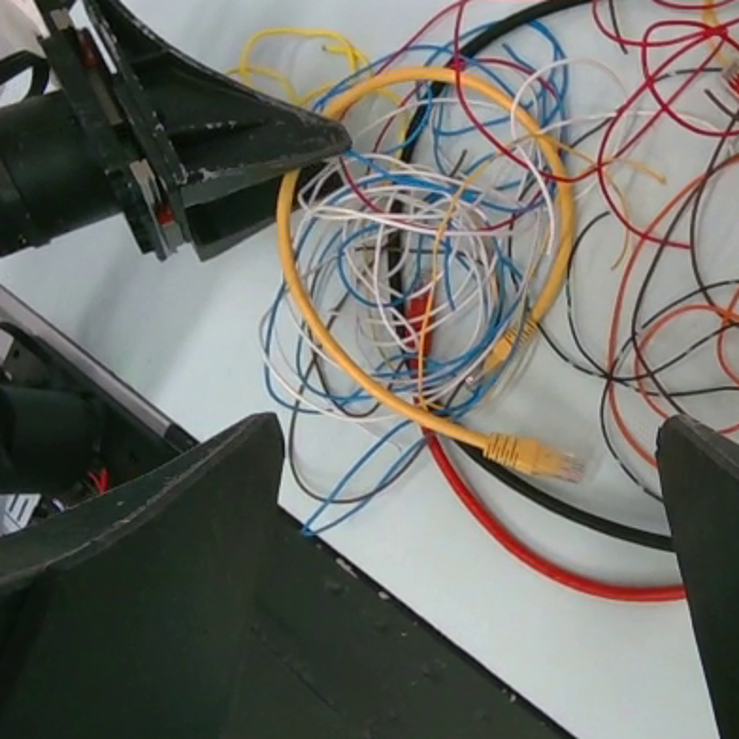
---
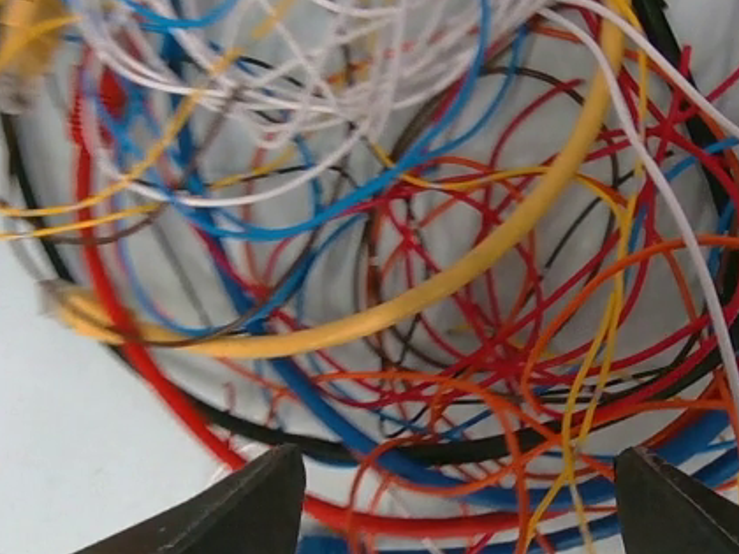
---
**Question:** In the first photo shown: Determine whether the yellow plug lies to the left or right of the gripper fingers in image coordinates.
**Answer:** right

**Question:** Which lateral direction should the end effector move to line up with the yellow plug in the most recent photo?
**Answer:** left

